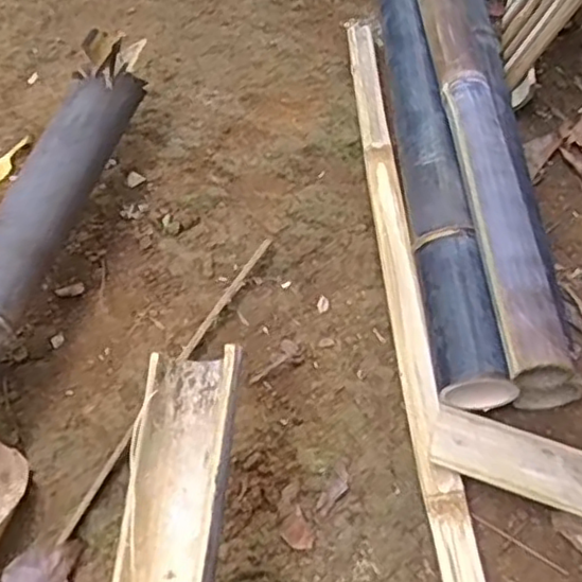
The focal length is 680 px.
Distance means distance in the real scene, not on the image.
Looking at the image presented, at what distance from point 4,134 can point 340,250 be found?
1.624 ft

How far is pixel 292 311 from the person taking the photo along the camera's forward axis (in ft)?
2.61

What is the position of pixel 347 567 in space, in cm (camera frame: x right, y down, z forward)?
(5.3, 25.3, 65.4)

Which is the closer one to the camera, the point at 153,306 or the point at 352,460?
the point at 352,460

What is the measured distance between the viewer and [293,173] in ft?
2.93

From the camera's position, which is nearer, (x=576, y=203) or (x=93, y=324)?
(x=93, y=324)

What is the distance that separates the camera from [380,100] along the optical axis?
94.8 centimetres

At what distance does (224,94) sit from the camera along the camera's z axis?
0.98 metres

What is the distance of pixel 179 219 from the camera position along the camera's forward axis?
2.778 ft

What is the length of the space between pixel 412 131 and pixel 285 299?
26.7 cm

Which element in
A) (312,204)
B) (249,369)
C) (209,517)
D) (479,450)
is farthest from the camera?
(312,204)

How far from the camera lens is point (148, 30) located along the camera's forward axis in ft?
3.54

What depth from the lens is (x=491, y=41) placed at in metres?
0.91

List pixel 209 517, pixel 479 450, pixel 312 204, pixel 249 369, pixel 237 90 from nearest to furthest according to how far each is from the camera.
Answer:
pixel 209 517 < pixel 479 450 < pixel 249 369 < pixel 312 204 < pixel 237 90

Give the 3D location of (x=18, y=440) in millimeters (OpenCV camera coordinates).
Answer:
(-272, 148, 722)

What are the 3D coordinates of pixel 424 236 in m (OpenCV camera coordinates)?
(0.150, -0.061, 0.758)

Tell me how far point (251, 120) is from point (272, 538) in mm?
551

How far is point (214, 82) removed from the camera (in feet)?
3.28

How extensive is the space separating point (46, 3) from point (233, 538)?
2.940 feet

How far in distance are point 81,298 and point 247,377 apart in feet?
0.71

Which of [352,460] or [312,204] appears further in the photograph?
[312,204]

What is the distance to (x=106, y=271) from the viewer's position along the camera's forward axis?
2.667 feet

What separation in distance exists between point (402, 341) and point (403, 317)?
2.8 cm
